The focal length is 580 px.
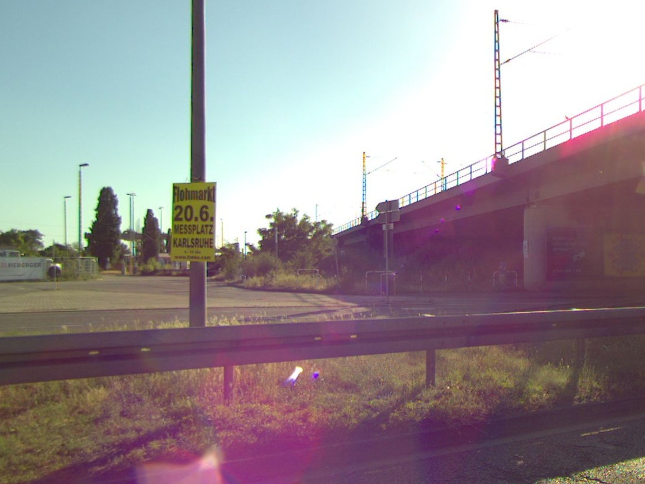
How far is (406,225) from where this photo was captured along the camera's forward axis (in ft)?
199

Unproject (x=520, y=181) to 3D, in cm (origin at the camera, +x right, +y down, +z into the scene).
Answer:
(1195, -352, 3374)

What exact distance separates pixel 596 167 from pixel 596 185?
1487 mm

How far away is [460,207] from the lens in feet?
146

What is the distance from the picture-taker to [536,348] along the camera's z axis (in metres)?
7.83

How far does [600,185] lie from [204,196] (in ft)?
80.4

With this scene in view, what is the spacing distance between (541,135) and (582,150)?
2151 mm

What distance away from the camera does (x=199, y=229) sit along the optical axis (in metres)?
7.09

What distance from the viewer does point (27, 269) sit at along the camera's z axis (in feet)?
169

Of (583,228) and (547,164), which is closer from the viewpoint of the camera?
(547,164)

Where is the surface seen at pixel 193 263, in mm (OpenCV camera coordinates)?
(-1492, 250, 7176)

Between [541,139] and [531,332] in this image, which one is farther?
[541,139]

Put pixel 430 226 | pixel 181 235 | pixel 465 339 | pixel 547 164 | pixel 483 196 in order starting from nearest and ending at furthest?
pixel 465 339, pixel 181 235, pixel 547 164, pixel 483 196, pixel 430 226

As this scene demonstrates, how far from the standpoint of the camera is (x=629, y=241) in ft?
107

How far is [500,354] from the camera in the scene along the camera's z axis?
24.1 ft

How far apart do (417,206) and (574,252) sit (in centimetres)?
2261

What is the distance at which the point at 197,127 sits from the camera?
731cm

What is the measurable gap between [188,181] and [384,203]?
553 inches

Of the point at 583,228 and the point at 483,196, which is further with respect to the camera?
the point at 483,196

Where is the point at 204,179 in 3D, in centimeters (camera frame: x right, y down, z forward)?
(-134, -70, 708)

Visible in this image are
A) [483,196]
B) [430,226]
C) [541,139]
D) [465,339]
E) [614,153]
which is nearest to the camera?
[465,339]

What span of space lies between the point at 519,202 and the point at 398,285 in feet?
36.6

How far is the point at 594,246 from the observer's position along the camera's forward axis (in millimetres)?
31998
